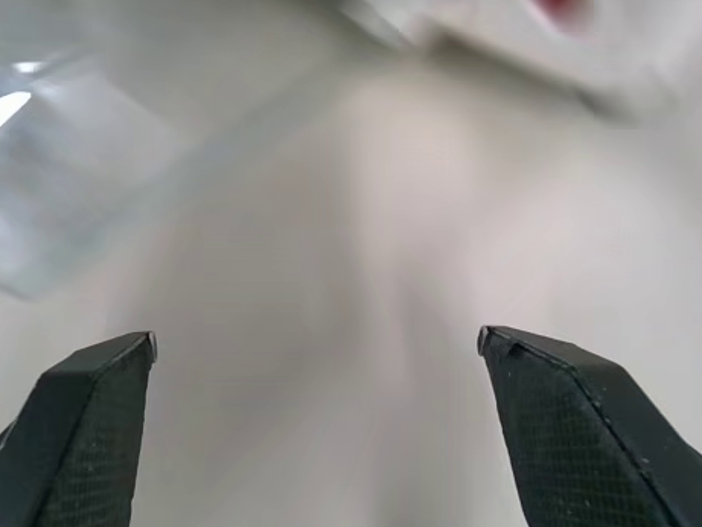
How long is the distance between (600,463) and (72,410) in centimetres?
6.0

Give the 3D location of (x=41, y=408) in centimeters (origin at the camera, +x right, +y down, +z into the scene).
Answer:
(-3.5, 1.7, 6.4)

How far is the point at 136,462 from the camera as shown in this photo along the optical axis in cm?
8.6

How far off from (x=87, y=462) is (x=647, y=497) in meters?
0.059

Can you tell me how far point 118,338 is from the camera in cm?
9.3

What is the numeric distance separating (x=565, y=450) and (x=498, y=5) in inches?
5.22

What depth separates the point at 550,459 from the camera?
0.261 ft

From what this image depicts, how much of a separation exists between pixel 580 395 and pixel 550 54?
12.7cm

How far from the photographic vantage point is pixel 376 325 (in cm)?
15.1

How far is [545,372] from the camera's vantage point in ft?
0.270

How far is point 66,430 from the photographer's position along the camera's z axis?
0.062m

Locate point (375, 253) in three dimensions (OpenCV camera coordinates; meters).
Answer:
(0.006, -0.003, 0.168)

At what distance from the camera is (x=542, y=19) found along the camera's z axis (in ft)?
0.554

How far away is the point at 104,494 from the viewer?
6.9 centimetres

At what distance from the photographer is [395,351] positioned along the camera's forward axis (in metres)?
0.145

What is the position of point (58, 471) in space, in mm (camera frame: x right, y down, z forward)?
(-30, 21, 58)

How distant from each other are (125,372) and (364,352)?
7.2 cm
